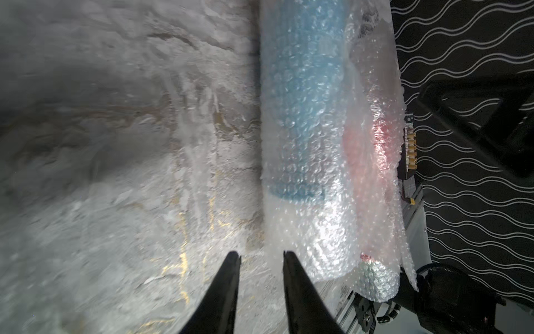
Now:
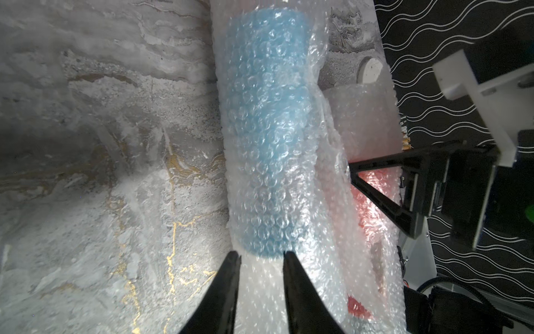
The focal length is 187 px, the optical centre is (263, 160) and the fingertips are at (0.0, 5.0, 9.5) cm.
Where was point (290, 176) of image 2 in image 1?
[325, 129]
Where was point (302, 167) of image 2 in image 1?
[335, 122]
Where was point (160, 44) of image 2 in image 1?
[215, 16]
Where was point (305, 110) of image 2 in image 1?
[339, 78]
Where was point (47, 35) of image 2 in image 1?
out of view
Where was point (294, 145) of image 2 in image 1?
[330, 104]
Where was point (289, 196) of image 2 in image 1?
[323, 146]
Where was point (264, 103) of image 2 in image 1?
[307, 67]
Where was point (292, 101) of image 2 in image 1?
[330, 67]
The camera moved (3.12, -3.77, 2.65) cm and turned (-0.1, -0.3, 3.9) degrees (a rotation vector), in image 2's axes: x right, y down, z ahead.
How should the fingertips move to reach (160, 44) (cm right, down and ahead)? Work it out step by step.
Same point in image 1: (215, 16)
Lens distortion: small
Without the rotation = (215, 16) rotated by (0.1, 0.3, -3.9) degrees = (206, 19)
Parallax in x = 206 - 160 = 46 px
Pixels from centre = 206 - 263 = -57 px
Depth = (focal length * move right - pixels from centre * move ahead) / parallax = (187 * 3.12 - (-57) * 2.65) / 46 = (583.44 - (-151.05)) / 46 = 734.49 / 46 = 16.0 cm
Right of the camera ≈ -8.8 cm
Down from the camera ≈ -9.3 cm
From the fingertips = (right, down, depth) - fingertips = (-8.8, -9.3, 16.0) - (0.0, 5.0, 9.5) = (-8.8, -14.3, 6.5) cm
Between the fingers? no
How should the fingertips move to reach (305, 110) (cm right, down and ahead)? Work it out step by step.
Same point in image 1: (339, 78)
Lens distortion: small, but non-square pixels can throw off triangulation
Depth by eye ≈ 13.7 cm
Right of the camera ≈ 3.1 cm
Down from the camera ≈ -3.4 cm
From the fingertips = (right, down, depth) - fingertips = (3.1, -3.4, 13.7) - (0.0, 5.0, 9.5) = (3.1, -8.4, 4.2) cm
Between the fingers? no
